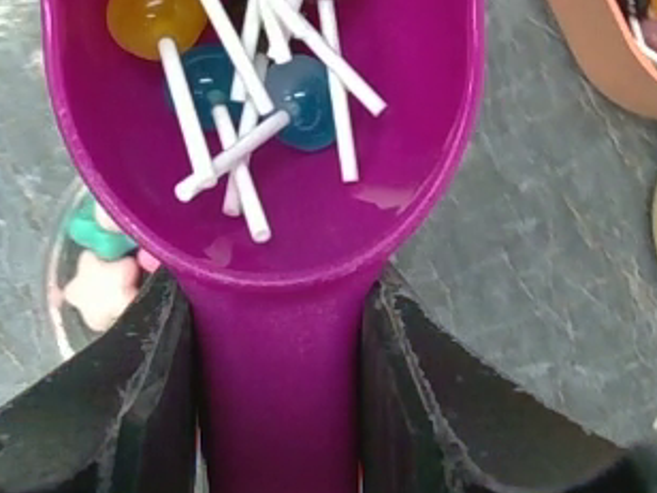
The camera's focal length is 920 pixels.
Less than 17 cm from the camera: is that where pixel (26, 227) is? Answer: No
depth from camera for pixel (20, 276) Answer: About 0.279 m.
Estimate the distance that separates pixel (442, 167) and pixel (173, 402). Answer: About 0.052 m.
